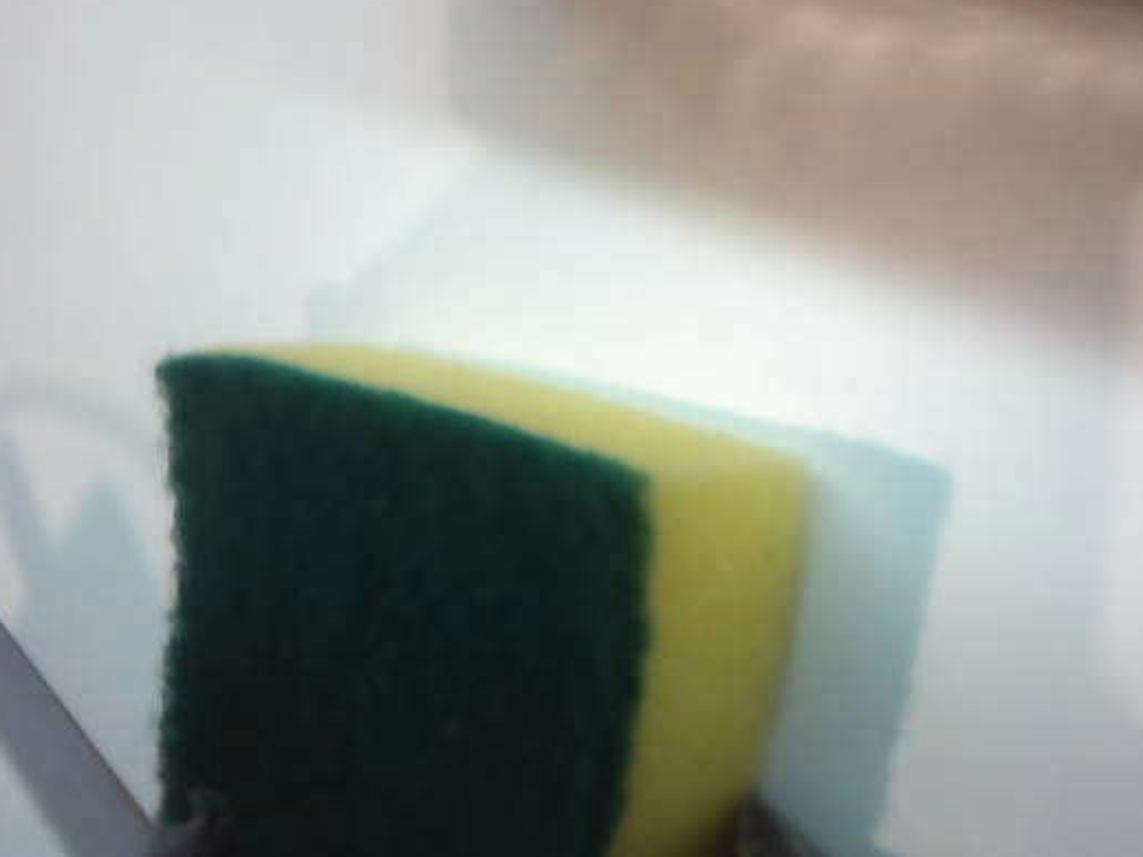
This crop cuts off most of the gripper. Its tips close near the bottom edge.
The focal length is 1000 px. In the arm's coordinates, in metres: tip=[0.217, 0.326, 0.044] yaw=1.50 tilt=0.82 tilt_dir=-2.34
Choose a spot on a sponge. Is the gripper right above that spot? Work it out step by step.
Sponge: pixel (467, 653)
Going straight down, the gripper lands at: (493, 816)
Error right in the picture ≈ 0.003 m
Error up in the picture ≈ 0.017 m
Picture right, in the arm's axes = (cos(yaw), sin(yaw)) = (cos(1.50), sin(1.50)) = (0.071, 0.997)
Picture up, in the arm's axes = (-sin(yaw), cos(yaw)) = (-0.997, 0.071)
Move = error right × picture right + error up × picture up = 0.003 × (0.071, 0.997) + 0.017 × (-0.997, 0.071) = (-0.017, 0.004) m
Target = tip + move = (0.217, 0.326) + (-0.017, 0.004) = (0.200, 0.330) m
Distance to move = √((-0.017)² + 0.004²) = 0.017 m
Lined up (within 0.02 m)? 0.017 < 0.02, so yes
